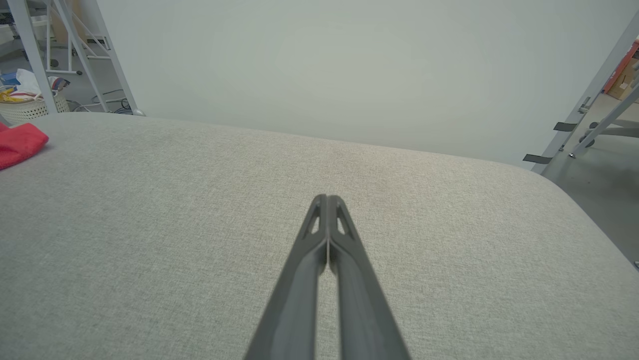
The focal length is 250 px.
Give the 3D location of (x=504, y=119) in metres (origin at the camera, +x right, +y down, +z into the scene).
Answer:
(0.444, -0.144, 0.573)

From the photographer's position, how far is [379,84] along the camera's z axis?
58.0cm

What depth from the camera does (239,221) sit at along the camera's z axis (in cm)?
27.5

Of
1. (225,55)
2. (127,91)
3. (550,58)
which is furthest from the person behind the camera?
(127,91)

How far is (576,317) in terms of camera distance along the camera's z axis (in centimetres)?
21.9

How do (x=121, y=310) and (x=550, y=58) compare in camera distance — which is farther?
(x=550, y=58)

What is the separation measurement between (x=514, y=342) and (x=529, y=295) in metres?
0.059

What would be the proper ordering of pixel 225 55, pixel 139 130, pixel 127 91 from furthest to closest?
pixel 127 91, pixel 225 55, pixel 139 130

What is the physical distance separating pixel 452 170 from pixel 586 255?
7.55 inches

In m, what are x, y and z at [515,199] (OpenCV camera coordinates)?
(0.288, 0.029, 0.352)

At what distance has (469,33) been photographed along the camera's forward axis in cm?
48.4

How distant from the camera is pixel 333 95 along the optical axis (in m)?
0.619

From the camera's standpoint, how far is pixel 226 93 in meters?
0.673

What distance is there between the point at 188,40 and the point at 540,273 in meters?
0.804

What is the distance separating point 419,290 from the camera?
0.228 meters

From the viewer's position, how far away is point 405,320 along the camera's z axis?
0.679 ft

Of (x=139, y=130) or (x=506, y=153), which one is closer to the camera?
(x=139, y=130)

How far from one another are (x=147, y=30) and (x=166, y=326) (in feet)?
2.377

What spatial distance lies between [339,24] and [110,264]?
1.846ft

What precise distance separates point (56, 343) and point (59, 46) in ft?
10.187

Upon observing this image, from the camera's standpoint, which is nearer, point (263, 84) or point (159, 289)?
point (159, 289)

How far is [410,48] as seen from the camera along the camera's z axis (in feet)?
1.713

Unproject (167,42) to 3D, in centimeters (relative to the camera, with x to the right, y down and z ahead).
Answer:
(-39.2, -35.4, 61.5)
